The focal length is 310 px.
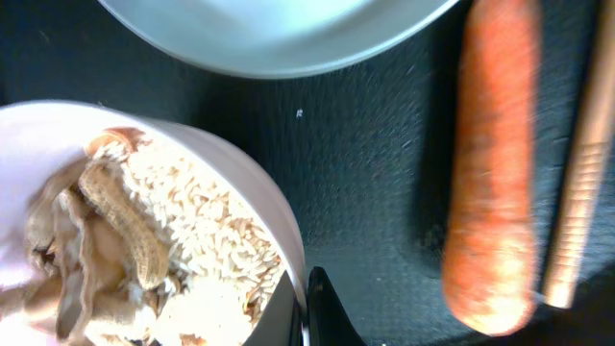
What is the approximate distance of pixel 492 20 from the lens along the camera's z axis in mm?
98

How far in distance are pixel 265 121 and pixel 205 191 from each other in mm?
42

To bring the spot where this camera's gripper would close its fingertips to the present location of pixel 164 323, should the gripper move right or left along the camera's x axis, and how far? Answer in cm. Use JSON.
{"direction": "left", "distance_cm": 5.9}

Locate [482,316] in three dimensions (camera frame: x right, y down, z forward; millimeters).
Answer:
(64, 52, 113)

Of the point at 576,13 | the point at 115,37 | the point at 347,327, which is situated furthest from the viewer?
the point at 115,37

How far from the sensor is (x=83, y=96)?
154 millimetres

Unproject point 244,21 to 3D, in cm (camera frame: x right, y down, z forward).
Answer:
(-2.6, -6.2, 12.6)

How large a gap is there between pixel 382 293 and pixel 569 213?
8.6 centimetres

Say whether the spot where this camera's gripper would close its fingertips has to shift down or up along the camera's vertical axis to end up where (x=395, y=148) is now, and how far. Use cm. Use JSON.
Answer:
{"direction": "up", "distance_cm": 4.5}

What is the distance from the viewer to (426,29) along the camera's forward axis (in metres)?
0.118

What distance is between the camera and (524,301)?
0.109 m

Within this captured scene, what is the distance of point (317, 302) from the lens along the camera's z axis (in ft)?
0.231

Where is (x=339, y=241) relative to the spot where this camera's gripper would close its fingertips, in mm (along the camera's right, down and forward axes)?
(16, -1, 56)

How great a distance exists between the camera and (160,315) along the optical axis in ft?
0.422

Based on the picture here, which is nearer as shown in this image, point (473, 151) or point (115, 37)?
point (473, 151)

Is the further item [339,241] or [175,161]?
[339,241]

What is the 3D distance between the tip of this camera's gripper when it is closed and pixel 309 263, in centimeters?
6.4

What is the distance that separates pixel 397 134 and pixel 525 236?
59 millimetres

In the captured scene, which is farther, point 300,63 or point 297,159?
point 297,159

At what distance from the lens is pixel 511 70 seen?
0.325 feet

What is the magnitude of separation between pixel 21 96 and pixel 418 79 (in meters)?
0.196

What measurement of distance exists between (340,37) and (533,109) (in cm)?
7.9

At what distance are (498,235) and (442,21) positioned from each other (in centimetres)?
8.1

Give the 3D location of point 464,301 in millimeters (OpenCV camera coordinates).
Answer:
(59, 48, 116)

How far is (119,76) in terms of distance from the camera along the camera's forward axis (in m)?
0.147

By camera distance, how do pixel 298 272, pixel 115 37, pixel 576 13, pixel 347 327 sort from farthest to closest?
pixel 115 37 > pixel 576 13 > pixel 298 272 > pixel 347 327

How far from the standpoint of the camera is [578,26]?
109mm
